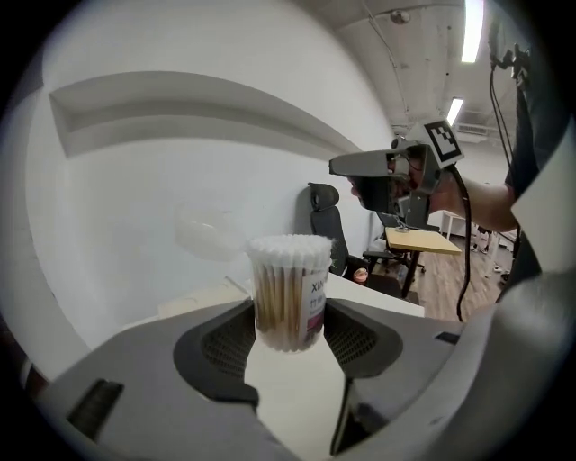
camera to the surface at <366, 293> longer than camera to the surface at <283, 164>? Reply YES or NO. NO
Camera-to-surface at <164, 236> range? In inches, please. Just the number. 14.5
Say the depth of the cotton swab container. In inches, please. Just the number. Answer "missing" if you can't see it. 2.5
